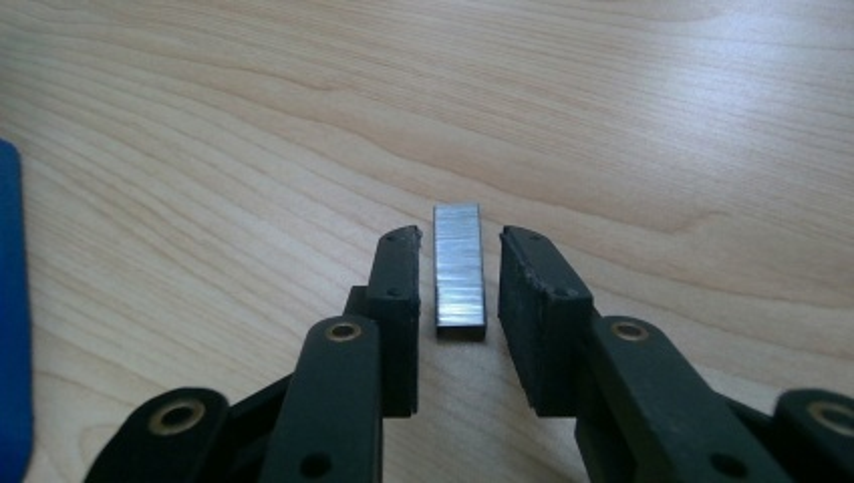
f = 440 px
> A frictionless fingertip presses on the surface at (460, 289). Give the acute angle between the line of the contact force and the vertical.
4 degrees
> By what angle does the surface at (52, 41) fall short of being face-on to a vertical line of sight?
0 degrees
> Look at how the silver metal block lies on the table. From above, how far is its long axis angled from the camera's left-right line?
90 degrees
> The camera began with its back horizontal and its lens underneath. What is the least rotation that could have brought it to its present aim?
31 degrees
